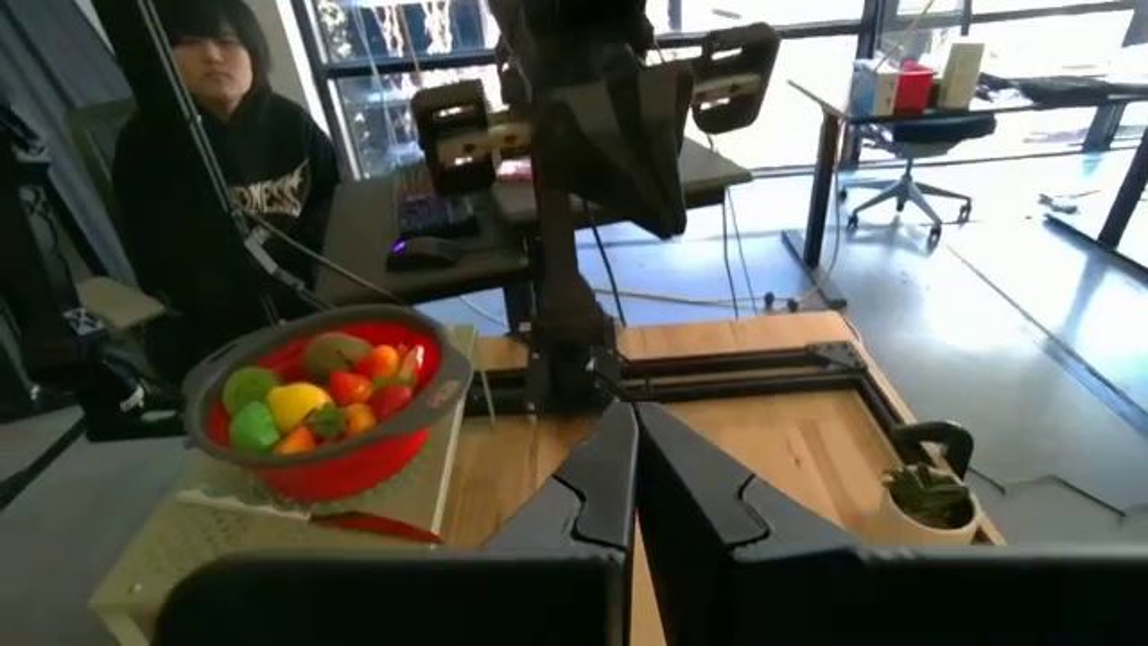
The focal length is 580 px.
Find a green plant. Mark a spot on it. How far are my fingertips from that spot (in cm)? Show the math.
Where the fingertips would meet: pixel (641, 423), depth: about 10.9 cm
Green plant: pixel (930, 494), depth: about 50.4 cm
Ahead = object depth - fingertip depth = 50.4 - 10.9 = 39.5 cm
Right of the fingertips: about 29.2 cm
Down from the fingertips: about 13.0 cm
Distance = sqrt(ahead^2 + right^2 + down^2) = sqrt(39.5^2 + 29.2^2 + 13.0^2) = 50.8 cm
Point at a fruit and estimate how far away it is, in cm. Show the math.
Position in the image: (248, 384)
Edge pixels: (222, 399), (273, 373)
Apparent size = sqrt((273 - 222)^2 + (399 - 373)^2) = 57 px
Actual size: about 4.4 cm
Depth = focal length * actual size / apparent size = 580 * 4.4 / 57 = 44.8 cm
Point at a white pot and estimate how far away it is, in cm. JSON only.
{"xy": [890, 528], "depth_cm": 51.5}
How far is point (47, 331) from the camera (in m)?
0.665
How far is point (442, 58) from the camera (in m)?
3.358
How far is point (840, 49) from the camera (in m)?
3.380
